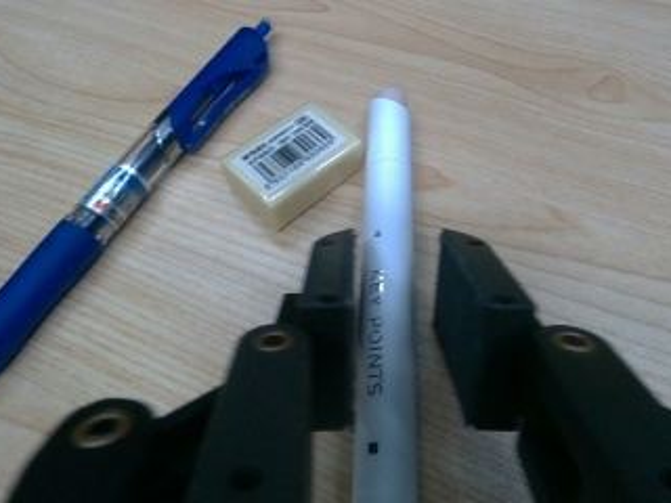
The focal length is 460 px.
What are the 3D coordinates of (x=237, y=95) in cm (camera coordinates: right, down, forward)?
(-3.1, -5.0, 14.6)

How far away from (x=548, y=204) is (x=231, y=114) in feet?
0.329

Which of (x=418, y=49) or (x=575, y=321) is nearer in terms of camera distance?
(x=575, y=321)

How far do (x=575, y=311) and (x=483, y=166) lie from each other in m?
0.049

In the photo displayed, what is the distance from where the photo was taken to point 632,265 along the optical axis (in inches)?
4.53

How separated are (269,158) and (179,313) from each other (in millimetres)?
46

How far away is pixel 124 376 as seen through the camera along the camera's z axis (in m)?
0.106

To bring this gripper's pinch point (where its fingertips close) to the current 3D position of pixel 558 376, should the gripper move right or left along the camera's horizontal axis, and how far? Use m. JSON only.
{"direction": "right", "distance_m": 0.017}

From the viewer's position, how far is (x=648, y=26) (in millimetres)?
163

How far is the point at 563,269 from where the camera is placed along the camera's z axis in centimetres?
11.5

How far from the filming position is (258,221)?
0.126 metres

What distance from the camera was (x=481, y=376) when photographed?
7.2 centimetres

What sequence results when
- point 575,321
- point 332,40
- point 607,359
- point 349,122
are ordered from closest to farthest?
1. point 607,359
2. point 575,321
3. point 349,122
4. point 332,40

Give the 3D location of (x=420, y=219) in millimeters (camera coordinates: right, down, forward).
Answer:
(23, -9, 124)

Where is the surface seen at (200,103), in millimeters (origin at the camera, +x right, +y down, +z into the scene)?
(-40, -44, 138)

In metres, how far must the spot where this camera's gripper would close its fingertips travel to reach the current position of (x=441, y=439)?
0.038

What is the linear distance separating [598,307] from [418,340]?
0.049 meters

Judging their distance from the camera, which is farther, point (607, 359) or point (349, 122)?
point (349, 122)

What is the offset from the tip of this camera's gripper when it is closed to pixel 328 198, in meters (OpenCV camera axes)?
(-0.015, -0.021, 0.017)

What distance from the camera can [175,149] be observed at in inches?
5.24

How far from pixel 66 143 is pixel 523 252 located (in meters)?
0.139

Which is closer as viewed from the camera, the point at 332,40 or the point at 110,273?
the point at 110,273

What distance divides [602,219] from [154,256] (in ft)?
0.400

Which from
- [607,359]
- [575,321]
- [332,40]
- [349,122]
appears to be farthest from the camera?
[332,40]

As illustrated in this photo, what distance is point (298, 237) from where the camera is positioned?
123 mm

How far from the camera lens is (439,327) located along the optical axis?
9.5cm

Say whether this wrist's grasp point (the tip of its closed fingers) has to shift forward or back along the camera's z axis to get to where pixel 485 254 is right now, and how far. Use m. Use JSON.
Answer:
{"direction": "back", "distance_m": 0.029}
